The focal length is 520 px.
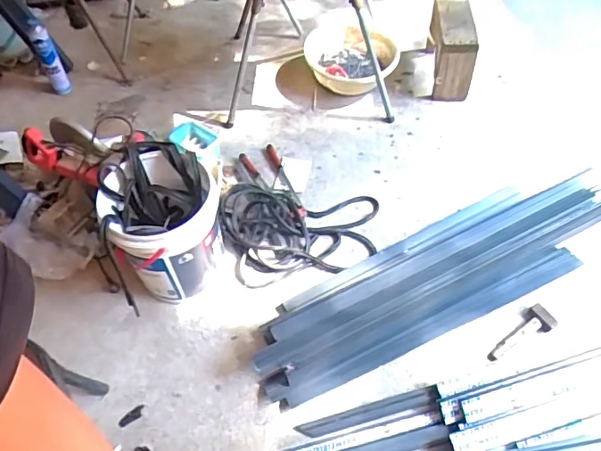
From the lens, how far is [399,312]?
4.828 feet

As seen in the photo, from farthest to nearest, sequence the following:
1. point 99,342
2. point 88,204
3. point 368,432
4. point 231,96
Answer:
point 231,96
point 88,204
point 99,342
point 368,432

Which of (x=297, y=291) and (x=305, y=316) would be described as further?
(x=297, y=291)

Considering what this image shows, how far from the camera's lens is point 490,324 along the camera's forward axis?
1542 mm

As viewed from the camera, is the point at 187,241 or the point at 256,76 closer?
the point at 187,241

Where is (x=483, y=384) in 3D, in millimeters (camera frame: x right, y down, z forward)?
(490, 426, 1397)

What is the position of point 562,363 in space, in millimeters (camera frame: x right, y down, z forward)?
(718, 378, 1433)

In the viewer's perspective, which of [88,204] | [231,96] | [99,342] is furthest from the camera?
[231,96]

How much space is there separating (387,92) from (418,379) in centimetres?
125.4

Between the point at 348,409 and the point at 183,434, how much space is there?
43.9cm

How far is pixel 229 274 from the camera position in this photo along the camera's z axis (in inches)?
65.54

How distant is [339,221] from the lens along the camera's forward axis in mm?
1791

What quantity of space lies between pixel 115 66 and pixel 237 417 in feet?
5.604

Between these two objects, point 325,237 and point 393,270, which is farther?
point 325,237

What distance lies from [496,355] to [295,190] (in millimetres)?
878

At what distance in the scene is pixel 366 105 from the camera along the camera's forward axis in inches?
83.56

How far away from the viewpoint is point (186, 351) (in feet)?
4.954

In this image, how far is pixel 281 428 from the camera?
1.370 meters

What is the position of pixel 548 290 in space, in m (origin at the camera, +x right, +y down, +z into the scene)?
(0.765, 0.199, 1.610)

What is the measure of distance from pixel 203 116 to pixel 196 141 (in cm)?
21.9

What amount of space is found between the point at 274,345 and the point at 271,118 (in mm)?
1030

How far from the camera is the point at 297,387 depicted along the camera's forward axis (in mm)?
1392

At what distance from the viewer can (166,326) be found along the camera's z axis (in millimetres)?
1554
